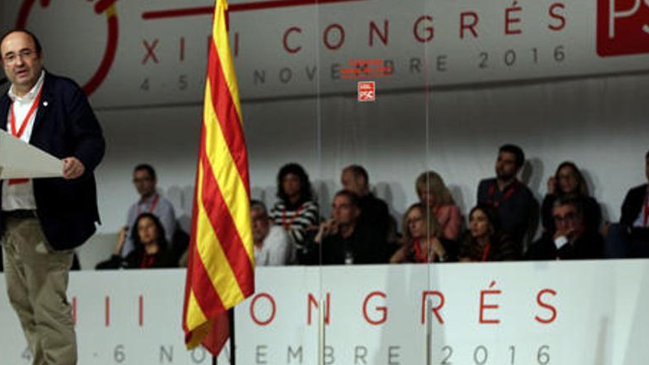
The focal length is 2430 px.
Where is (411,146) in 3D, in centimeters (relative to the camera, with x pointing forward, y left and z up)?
(1052, -38, 15)

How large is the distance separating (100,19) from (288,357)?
4.02m

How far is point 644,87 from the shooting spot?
12.3 metres

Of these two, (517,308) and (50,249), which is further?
(517,308)

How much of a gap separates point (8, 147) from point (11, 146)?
1.1 inches

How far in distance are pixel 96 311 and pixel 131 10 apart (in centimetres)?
267

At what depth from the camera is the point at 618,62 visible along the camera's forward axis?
12.3 metres

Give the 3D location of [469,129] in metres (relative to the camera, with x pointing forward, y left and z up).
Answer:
(13.00, -0.77, 0.28)

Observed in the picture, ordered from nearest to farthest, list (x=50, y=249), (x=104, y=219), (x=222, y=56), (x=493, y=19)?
(x=50, y=249)
(x=222, y=56)
(x=493, y=19)
(x=104, y=219)

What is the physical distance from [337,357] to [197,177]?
3.16 feet

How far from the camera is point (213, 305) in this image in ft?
30.9

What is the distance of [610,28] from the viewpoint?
12251 millimetres

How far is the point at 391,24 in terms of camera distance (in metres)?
9.35

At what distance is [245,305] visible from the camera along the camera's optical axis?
11814 millimetres

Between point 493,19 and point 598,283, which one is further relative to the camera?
point 493,19

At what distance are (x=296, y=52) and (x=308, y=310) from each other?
2745 millimetres

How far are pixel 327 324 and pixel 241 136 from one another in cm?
91

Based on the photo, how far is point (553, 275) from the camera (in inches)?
414

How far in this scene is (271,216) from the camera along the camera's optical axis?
13344 mm

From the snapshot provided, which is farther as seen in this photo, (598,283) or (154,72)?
(154,72)

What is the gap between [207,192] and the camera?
9.47 m

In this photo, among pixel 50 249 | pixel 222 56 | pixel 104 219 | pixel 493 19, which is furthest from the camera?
pixel 104 219

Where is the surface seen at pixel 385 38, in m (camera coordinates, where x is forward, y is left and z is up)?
(9.37, -0.24, 0.55)
